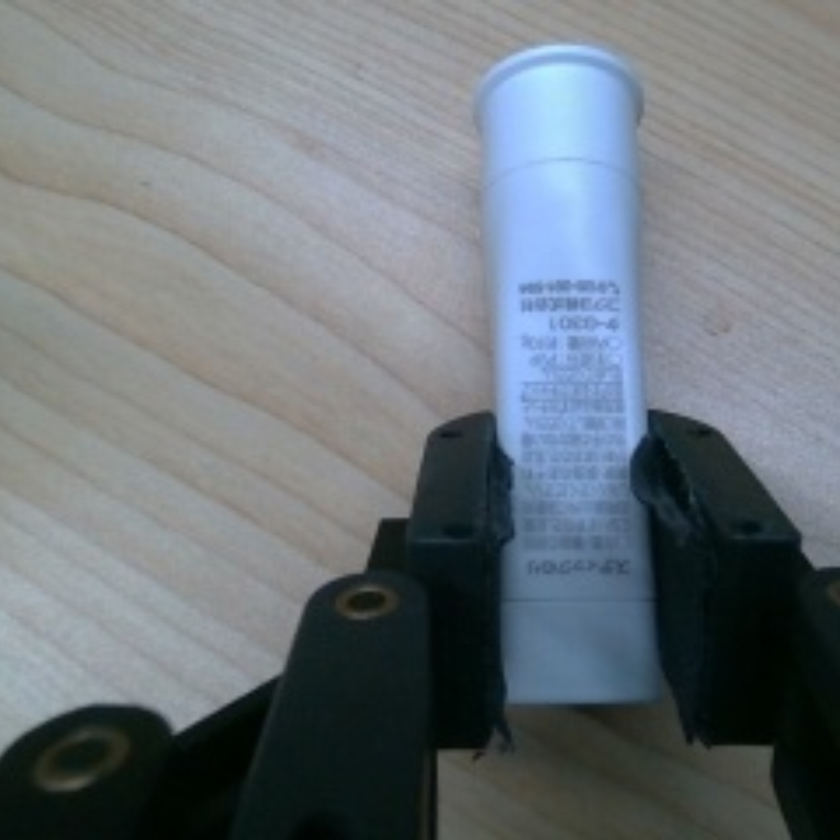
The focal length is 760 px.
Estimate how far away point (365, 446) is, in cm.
11.6
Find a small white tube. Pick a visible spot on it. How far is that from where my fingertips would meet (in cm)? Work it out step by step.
Where the fingertips would meet: at (566, 464), depth: about 11.2 cm
Small white tube: at (561, 96), depth: about 8.7 cm
Forward = object depth - fingertip depth = 8.7 - 11.2 = -2.5 cm
Right of the fingertips: about -0.2 cm
Down from the fingertips: about -4.4 cm
Distance = sqrt(forward^2 + right^2 + down^2) = sqrt((-2.5)^2 + (-0.2)^2 + (-4.4)^2) = 5.1 cm
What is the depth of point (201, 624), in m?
0.108
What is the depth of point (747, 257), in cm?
12.7
